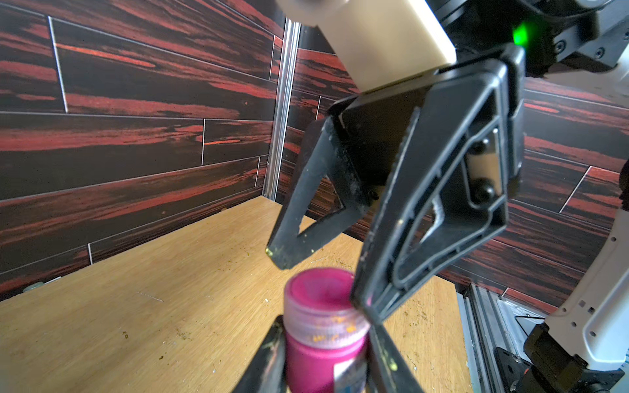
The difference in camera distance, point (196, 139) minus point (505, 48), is 42.8 centimeters.
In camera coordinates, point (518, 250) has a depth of 57.4 centimeters.
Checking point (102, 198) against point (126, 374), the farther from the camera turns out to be point (102, 198).
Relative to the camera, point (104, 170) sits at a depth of 37.6 centimeters.
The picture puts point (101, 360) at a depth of 28.9 centimeters.
